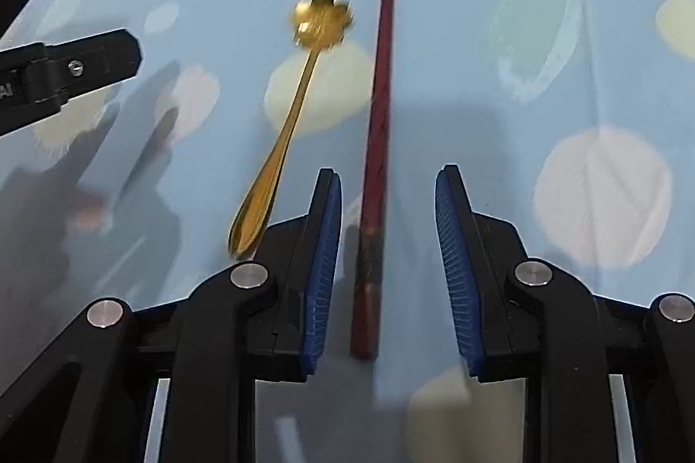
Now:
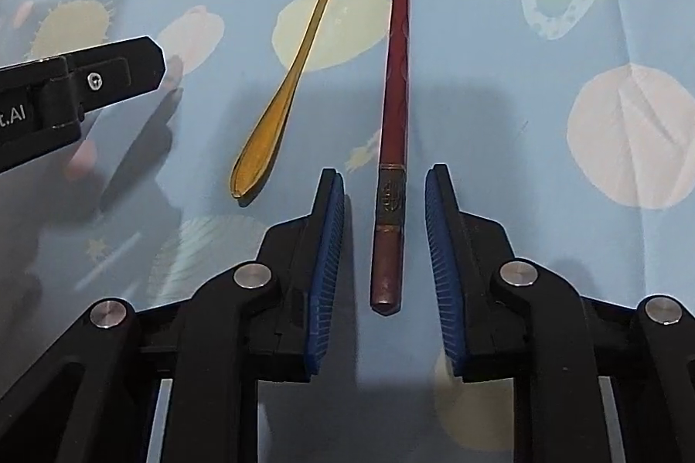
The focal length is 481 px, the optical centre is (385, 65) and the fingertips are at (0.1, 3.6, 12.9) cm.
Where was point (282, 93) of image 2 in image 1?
[273, 156]
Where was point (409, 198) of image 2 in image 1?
[386, 258]
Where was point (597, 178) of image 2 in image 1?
[561, 238]
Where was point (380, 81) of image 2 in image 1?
[362, 147]
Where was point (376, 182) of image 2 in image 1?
[357, 247]
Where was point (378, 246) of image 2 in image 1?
[358, 303]
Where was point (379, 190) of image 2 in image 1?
[360, 254]
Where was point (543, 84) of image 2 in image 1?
[514, 149]
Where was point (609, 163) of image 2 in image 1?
[573, 225]
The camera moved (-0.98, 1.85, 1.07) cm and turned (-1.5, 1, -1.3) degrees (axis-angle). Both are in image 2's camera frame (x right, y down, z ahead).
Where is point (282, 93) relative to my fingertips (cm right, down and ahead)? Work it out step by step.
Match in image 1: (273, 156)
Lens distortion: small
Corrected for the turn = (273, 156) rotated by (1.5, -1, 1.3) degrees = (263, 141)
Shift in y = 141 − 93 = 48 px
Pixels from centre = 141 − 65 = 76 px
Depth = (focal length × move down − pixels from centre × move ahead) ÷ shift = (481 × 1.85 − 76 × 1.07) ÷ 48 = (889.85 − 81.32) ÷ 48 = 808.53 ÷ 48 = 16.8 cm
Right of the camera = (x − centre x) × depth ÷ focal length = (282 − 385) × 16.8 ÷ 481 = -3.6 cm
Down from the camera = (y − centre y) × depth ÷ focal length = (93 − 65) × 16.8 ÷ 481 = 1.0 cm
From the fingertips = (right, down, depth) − fingertips = (-3.6, 1.0, 16.8) − (0.1, 3.6, 12.9) = (-3.7, -2.6, 3.9) cm
Between the fingers? no
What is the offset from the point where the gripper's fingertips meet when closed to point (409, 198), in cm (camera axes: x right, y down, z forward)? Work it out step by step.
Match in image 1: (386, 258)
Lens distortion: too large to triangulate
Depth by eye ≈ 12.8 cm
Right of the camera = (x − centre x) × depth ÷ focal length = (409 − 385) × 12.8 ÷ 481 = 0.6 cm
Down from the camera = (y − centre y) × depth ÷ focal length = (198 − 65) × 12.8 ÷ 481 = 3.5 cm
From the fingertips = (right, down, depth) − fingertips = (0.6, 3.5, 12.8) − (0.1, 3.6, 12.9) = (0.5, -0.1, -0.1) cm
Between the fingers? yes
